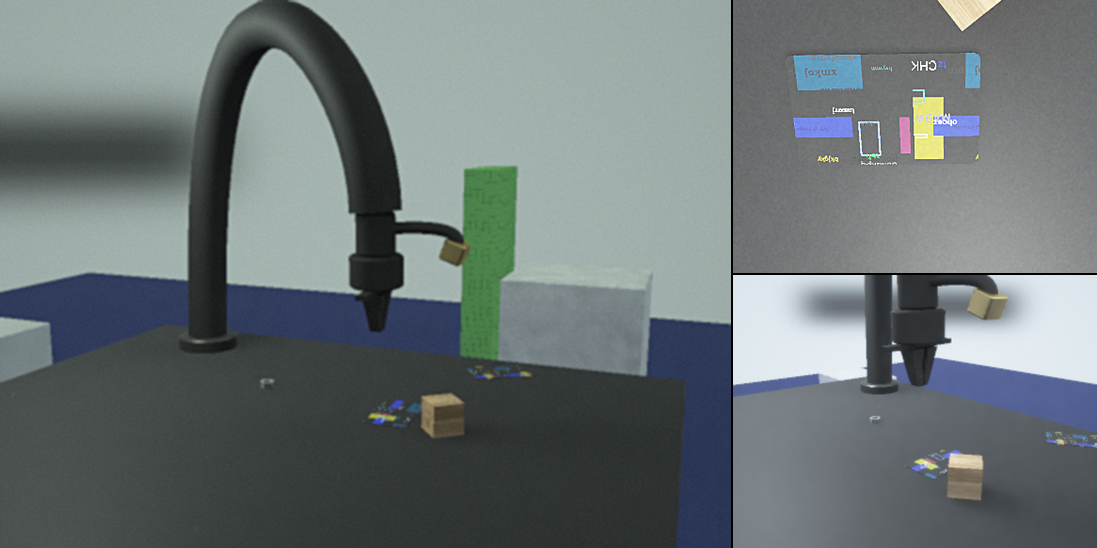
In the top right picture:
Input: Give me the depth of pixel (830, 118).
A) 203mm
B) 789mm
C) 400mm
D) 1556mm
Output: A) 203mm
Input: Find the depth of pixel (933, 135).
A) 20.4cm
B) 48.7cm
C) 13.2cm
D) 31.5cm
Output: A) 20.4cm
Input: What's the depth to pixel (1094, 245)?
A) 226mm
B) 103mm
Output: A) 226mm
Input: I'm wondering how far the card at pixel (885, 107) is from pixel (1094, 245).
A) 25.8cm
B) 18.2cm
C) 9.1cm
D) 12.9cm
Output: D) 12.9cm
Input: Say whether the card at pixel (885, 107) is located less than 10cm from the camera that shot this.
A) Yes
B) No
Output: B) No
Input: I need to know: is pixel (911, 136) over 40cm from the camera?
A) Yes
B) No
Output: B) No
